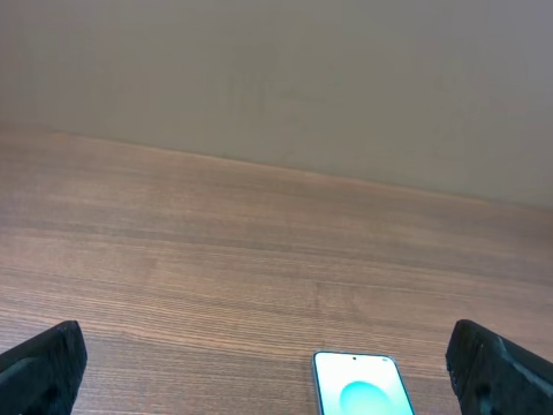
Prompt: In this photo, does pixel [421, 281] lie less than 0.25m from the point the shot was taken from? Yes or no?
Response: No

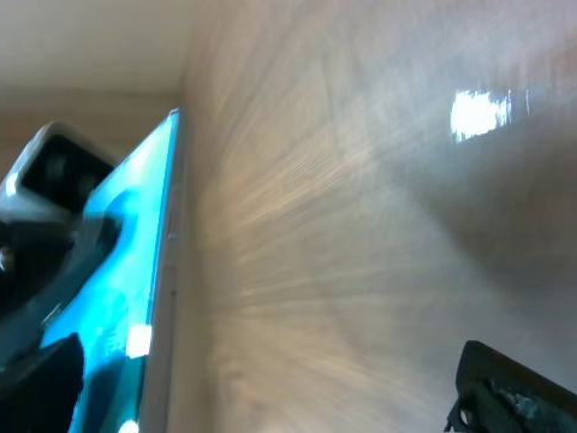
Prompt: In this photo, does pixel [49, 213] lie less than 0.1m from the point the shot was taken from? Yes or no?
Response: No

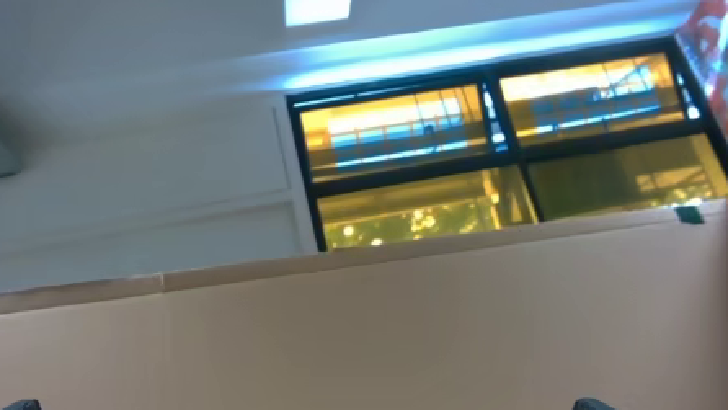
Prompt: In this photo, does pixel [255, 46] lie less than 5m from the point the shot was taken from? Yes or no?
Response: Yes

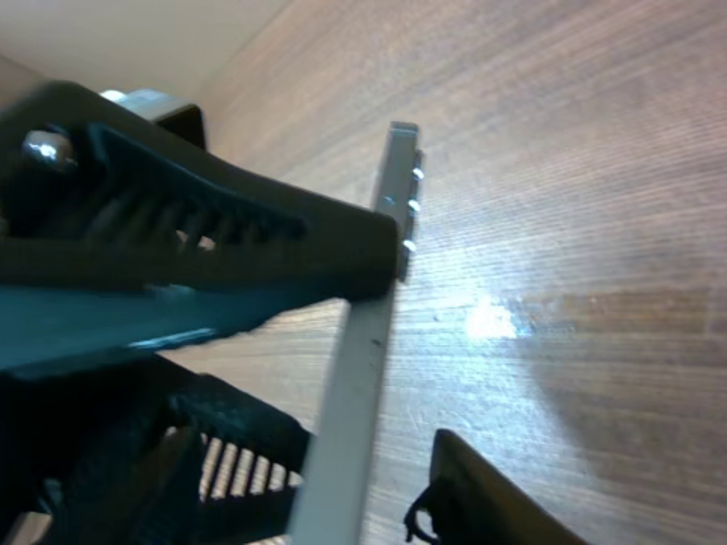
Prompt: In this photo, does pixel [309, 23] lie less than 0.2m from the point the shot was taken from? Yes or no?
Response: No

